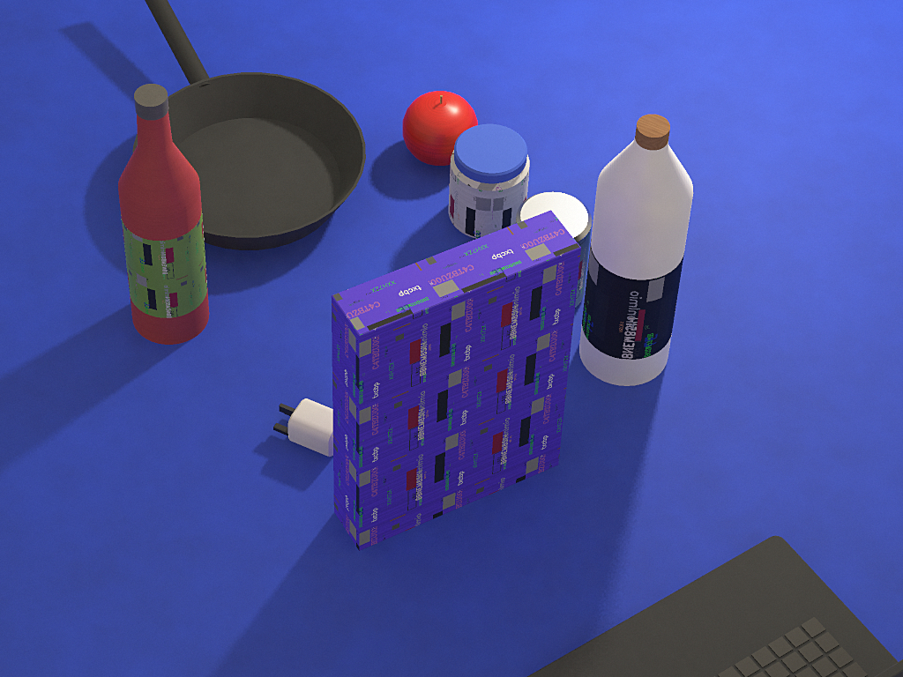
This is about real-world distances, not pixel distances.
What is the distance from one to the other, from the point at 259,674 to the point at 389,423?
25.2cm

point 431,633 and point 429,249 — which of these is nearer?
point 431,633

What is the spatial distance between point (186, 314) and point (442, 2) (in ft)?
1.854

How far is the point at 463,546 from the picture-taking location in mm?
2192

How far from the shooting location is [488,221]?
7.919ft

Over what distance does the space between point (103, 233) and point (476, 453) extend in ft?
1.666

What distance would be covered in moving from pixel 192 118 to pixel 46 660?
26.47 inches

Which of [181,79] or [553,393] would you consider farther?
[181,79]

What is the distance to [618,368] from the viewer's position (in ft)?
7.555

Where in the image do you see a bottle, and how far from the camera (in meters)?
(162, 229), 2.214 meters

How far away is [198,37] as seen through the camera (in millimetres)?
2627

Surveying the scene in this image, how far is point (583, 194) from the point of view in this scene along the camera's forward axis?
97.98 inches

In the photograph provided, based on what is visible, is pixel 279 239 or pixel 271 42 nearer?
pixel 279 239

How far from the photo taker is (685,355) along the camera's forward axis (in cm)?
234.9

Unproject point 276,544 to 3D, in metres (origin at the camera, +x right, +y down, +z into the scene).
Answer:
(-0.161, 0.189, 2.187)

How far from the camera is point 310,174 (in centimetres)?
249.0

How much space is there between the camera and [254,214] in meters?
2.450

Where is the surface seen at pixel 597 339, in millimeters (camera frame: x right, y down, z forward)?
(140, 1, 2289)
